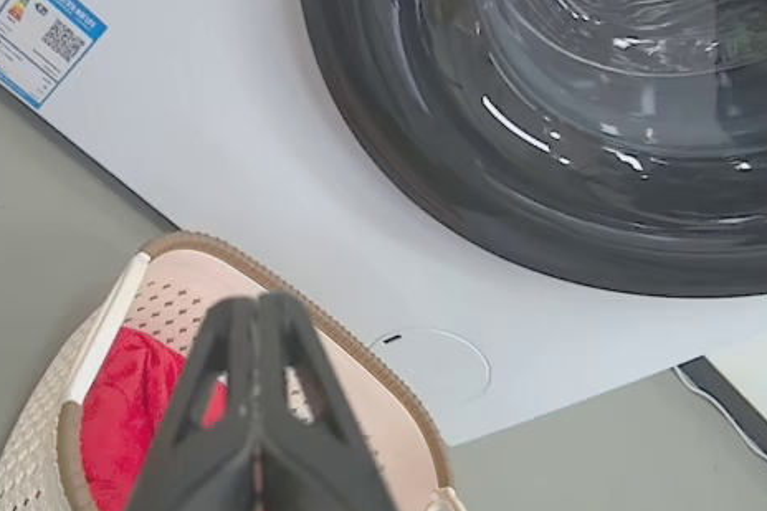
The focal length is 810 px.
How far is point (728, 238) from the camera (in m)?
0.57
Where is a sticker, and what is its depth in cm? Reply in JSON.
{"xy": [45, 30], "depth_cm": 63.1}
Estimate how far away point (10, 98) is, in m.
0.71
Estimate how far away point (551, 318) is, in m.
0.70
